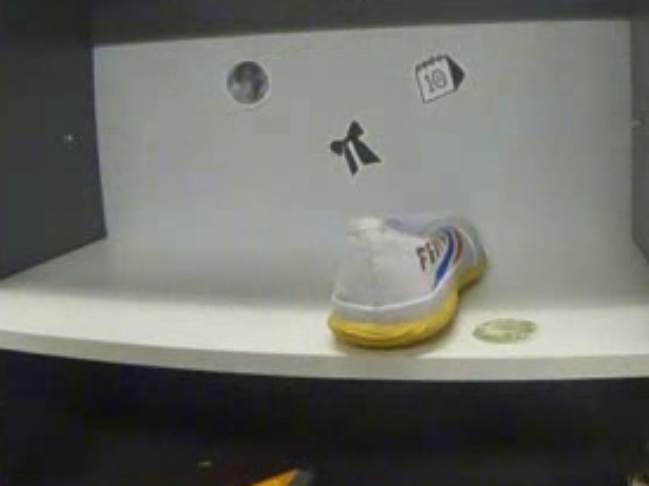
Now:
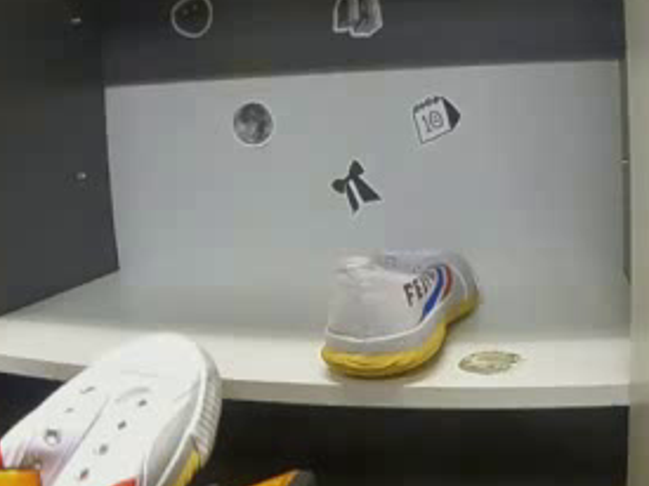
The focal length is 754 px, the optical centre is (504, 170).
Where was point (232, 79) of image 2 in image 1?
[227, 37]
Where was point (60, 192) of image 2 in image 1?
[45, 155]
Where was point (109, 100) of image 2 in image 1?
[97, 59]
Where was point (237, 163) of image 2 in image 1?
[230, 125]
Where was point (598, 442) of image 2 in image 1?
[615, 416]
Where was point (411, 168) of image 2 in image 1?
[414, 129]
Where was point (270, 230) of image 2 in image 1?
[265, 193]
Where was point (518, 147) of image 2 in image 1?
[525, 108]
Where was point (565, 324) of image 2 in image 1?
[582, 291]
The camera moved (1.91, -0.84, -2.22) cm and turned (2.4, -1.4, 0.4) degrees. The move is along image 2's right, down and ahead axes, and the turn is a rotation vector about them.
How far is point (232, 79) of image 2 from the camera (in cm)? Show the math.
Same point in image 1: (227, 37)
Lens distortion: too large to triangulate
Estimated depth: about 64.5 cm
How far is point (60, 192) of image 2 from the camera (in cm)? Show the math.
Same point in image 1: (45, 155)
Lens distortion: too large to triangulate
Estimated depth: about 57.2 cm
